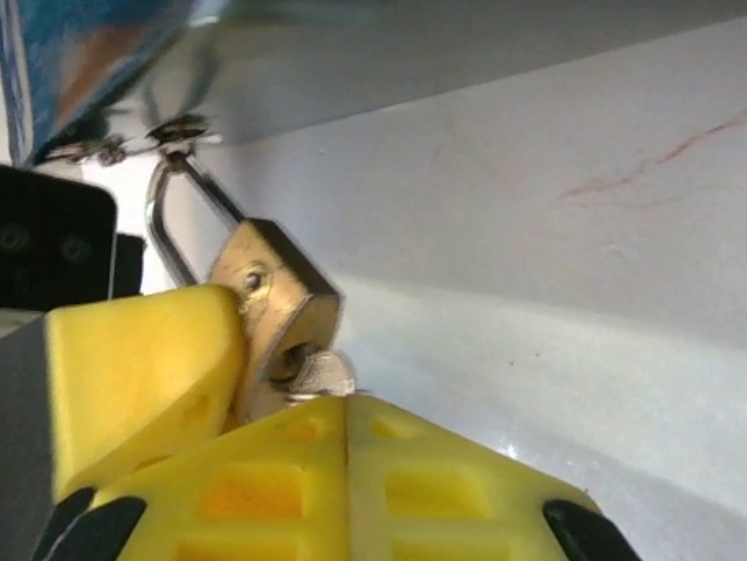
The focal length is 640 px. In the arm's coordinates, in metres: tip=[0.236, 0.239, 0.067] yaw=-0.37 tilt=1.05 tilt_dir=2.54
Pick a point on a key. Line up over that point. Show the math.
Key: at (317, 375)
Spot straight below the gripper: (603, 338)
Error right in the image ~ -0.014 m
Error up in the image ~ 0.001 m
Image right, in the arm's axes = (cos(yaw), sin(yaw)) = (cos(-0.37), sin(-0.37)) = (0.932, -0.362)
Image up, in the arm's axes = (-sin(yaw), cos(yaw)) = (0.362, 0.932)
Move = error right * image right + error up * image up = -0.014 * (0.932, -0.362) + 0.001 * (0.362, 0.932) = (-0.013, 0.006) m
Target = tip + move = (0.236, 0.239) + (-0.013, 0.006) = (0.223, 0.245) m
Distance to move = sqrt((-0.013)**2 + 0.006**2) = 0.014 m
Lined up before the move (within 0.02 m)? 0.014 < 0.02, so yes
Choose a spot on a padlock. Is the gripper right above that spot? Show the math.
Padlock: at (278, 287)
Spot straight below the gripper: (603, 338)
Error right in the image ~ -0.020 m
Error up in the image ~ 0.016 m
Image right, in the arm's axes = (cos(yaw), sin(yaw)) = (cos(-0.37), sin(-0.37)) = (0.932, -0.362)
Image up, in the arm's axes = (-sin(yaw), cos(yaw)) = (0.362, 0.932)
Move = error right * image right + error up * image up = -0.020 * (0.932, -0.362) + 0.016 * (0.362, 0.932) = (-0.013, 0.022) m
Target = tip + move = (0.236, 0.239) + (-0.013, 0.022) = (0.223, 0.261) m
Distance to move = sqrt((-0.013)**2 + 0.022**2) = 0.026 m
Lined up (within 0.02 m)? 0.026 >= 0.02, so no
